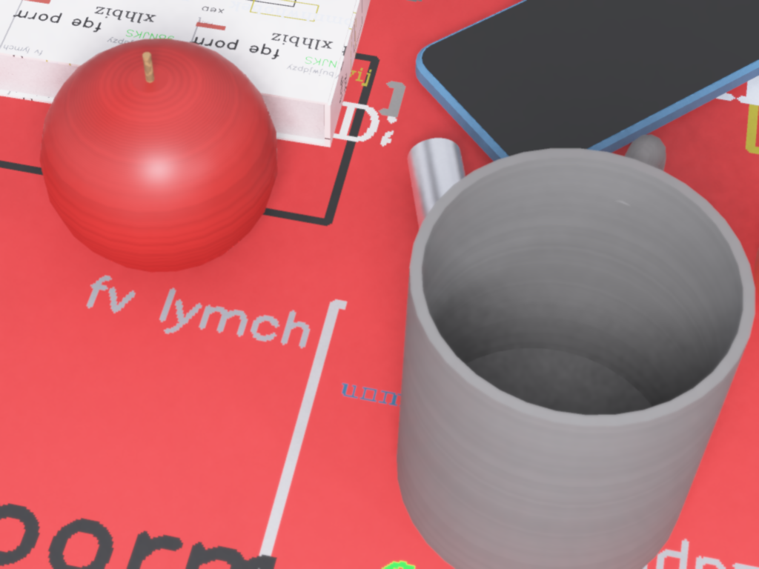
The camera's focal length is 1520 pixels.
Question: Say the depth of the mug near column 571, row 333. Answer in centimetres.
Answer: 47.0

Question: I'd like the distance from the camera to the spot at column 564, row 186. Answer in centimetres.
Answer: 41.6

Question: Report the depth value at the spot at column 415, row 129. Answer in centimetres.
Answer: 53.8

Question: I want to know how far the spot at column 221, row 415 is from the camera. Answer in centimetres.
Answer: 46.6

Question: Which is farther away in this picture, the spot at column 31, row 39 or the spot at column 171, row 107?
Answer: spot at column 31, row 39

Question: The mug near column 571, row 333 from the spot at column 31, row 39, distance (centimetres)?
Answer: 21.4

